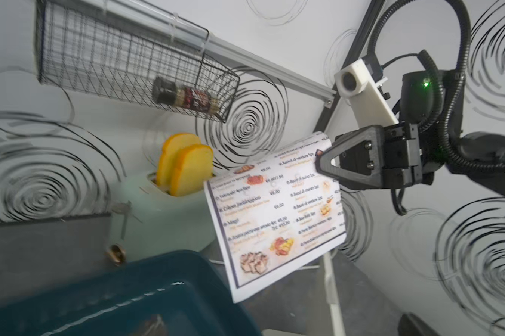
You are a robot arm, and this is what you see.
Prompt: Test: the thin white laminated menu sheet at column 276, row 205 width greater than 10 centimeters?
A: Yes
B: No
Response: A

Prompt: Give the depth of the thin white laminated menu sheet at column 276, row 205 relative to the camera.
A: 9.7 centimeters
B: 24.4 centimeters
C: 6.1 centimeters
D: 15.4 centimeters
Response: B

